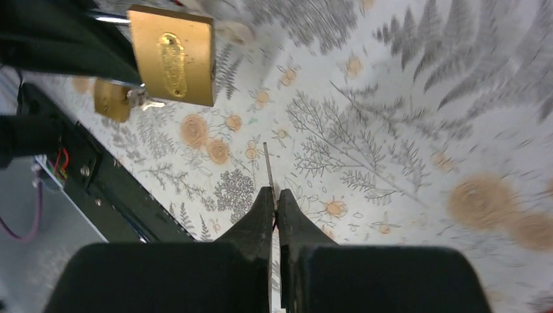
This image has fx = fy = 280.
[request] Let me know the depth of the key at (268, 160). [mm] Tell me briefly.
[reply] The z-distance from the camera to the key at (268, 160) is 296 mm.
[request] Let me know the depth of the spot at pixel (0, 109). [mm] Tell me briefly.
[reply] The z-distance from the camera to the spot at pixel (0, 109) is 497 mm.
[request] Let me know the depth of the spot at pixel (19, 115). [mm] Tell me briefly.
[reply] The z-distance from the camera to the spot at pixel (19, 115) is 382 mm.
